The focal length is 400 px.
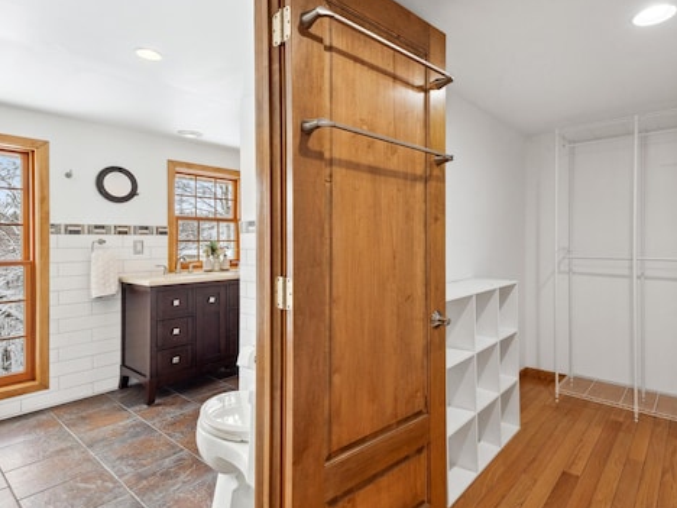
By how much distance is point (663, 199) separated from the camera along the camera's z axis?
2.98m

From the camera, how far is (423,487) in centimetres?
165

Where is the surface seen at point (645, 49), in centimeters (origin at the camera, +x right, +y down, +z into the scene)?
(168, -111, 196)

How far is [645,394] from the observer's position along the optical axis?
3.05m

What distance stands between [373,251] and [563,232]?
2.87m

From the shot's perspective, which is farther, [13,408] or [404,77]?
[13,408]

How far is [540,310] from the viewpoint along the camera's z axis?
12.0 feet

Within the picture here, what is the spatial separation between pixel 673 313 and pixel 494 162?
6.27 ft

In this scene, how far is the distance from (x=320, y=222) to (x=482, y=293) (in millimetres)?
1566

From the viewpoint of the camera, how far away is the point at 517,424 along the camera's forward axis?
267 cm

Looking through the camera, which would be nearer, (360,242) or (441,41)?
(360,242)

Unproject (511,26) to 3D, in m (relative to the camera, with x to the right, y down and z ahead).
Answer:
(0.85, -1.11, 1.83)

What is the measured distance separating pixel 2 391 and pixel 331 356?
3171 millimetres

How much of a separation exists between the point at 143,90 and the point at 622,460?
3.87m

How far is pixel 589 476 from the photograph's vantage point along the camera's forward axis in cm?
210

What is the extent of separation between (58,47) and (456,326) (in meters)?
2.64

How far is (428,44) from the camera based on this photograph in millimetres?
1652

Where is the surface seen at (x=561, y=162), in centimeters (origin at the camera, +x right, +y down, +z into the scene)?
(210, -85, 348)

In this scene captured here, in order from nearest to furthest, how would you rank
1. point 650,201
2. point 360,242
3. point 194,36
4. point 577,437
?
point 360,242 → point 194,36 → point 577,437 → point 650,201

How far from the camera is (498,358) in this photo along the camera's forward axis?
2461 millimetres

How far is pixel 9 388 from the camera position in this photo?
3.29 m

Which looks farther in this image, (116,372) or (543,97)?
(116,372)

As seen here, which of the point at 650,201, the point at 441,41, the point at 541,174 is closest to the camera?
the point at 441,41
